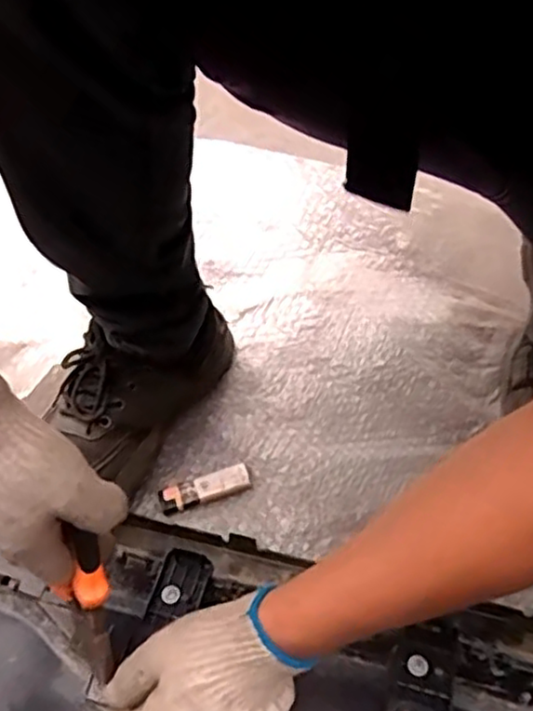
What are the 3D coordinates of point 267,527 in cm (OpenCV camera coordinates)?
(0.1, 14.1, 55.7)

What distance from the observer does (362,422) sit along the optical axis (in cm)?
62.1

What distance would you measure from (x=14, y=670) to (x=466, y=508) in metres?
0.35

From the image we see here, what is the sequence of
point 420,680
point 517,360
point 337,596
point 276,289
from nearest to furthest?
point 337,596, point 420,680, point 517,360, point 276,289

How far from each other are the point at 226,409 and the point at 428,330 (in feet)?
0.69

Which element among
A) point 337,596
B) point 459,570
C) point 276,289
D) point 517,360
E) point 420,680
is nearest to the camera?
point 459,570

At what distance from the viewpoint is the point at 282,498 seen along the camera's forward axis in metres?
0.57

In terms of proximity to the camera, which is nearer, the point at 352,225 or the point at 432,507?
the point at 432,507

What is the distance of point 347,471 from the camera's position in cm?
58.1

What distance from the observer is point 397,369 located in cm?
64.1

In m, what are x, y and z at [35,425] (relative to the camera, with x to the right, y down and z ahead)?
(-0.126, 0.038, 0.367)

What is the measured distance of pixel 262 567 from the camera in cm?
53.6

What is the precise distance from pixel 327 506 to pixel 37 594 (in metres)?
0.24

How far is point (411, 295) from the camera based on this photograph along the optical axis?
0.70 m

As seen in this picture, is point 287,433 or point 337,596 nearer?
point 337,596

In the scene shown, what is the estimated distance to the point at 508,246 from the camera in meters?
0.70

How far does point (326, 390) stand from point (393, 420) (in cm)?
6.8

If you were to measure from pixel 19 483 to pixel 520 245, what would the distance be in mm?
528

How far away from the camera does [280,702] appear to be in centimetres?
41.7

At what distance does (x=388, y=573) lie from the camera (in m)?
0.34

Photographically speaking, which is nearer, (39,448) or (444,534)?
(444,534)

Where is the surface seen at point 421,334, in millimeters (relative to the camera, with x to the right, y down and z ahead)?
(149, -20, 664)

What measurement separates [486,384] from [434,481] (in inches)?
12.29
